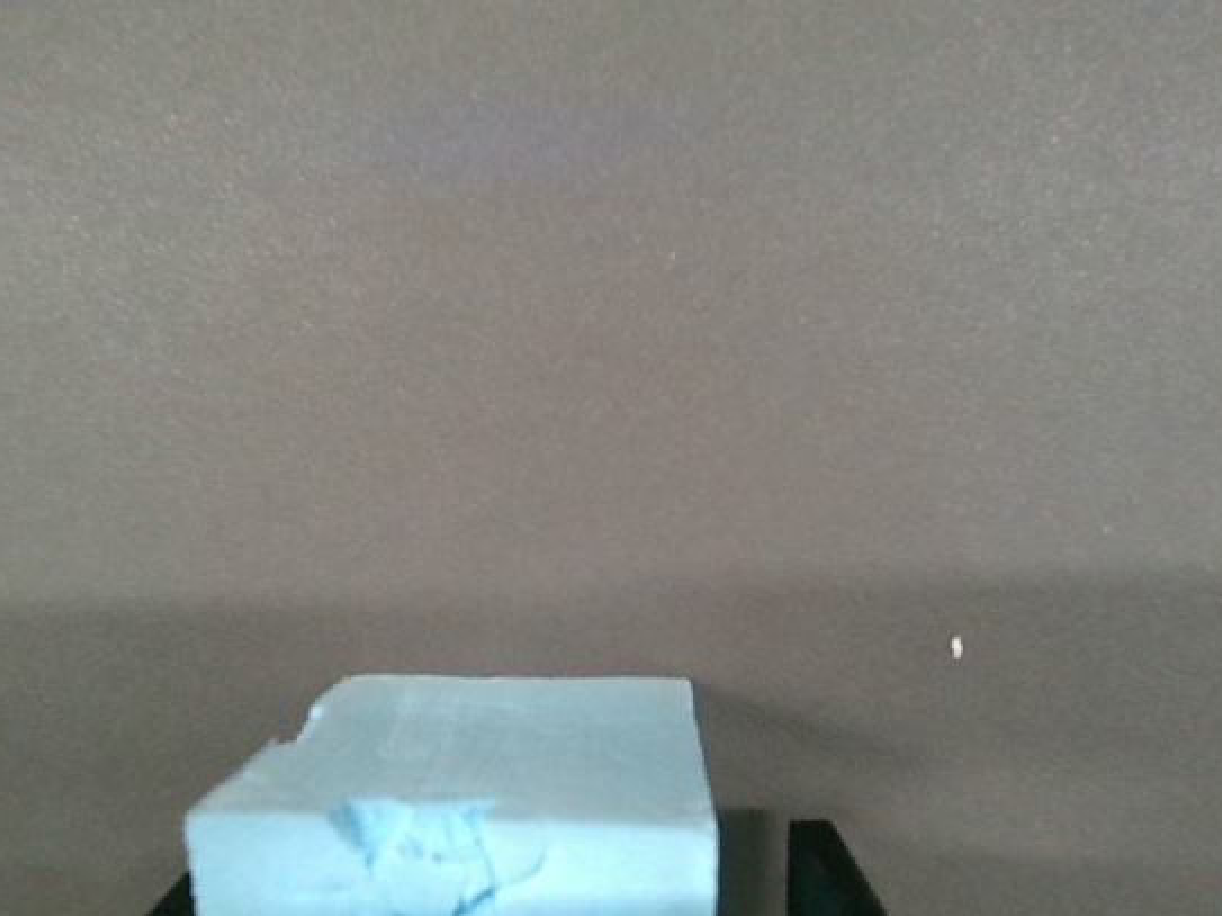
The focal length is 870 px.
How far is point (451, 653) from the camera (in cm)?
15.1
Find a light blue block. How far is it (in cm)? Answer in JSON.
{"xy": [460, 883], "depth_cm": 9.9}
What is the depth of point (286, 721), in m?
0.153
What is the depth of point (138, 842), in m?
0.157
